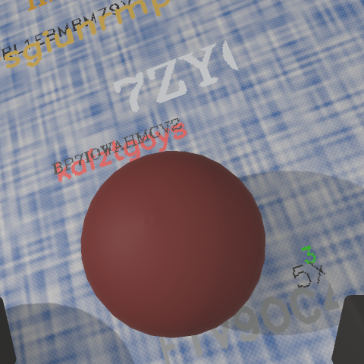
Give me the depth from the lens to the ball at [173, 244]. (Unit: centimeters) 12.0 cm
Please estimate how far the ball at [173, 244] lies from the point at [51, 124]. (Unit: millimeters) 131 mm
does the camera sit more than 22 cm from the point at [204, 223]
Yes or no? No
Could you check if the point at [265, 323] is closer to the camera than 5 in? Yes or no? No
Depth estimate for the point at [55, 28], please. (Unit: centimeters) 24.4 cm
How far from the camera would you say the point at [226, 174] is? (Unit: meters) 0.140 m
